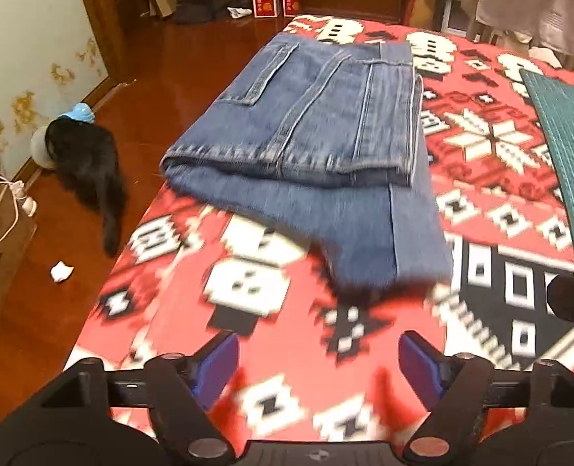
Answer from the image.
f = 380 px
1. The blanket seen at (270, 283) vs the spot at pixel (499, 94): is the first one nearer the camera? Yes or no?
Yes.
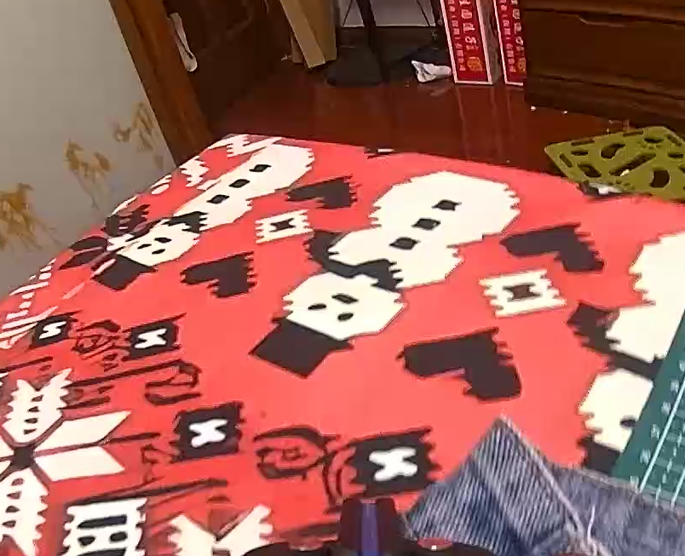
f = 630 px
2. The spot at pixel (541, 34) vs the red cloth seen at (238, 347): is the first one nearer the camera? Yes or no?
No.
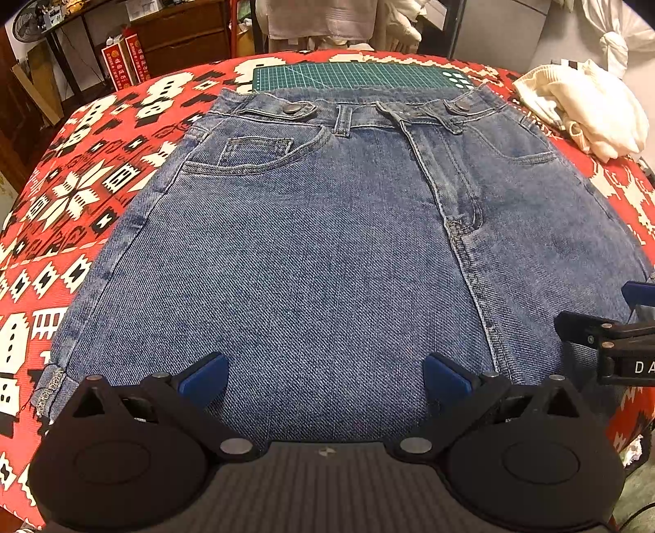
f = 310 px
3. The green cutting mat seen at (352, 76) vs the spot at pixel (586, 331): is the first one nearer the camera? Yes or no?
No.
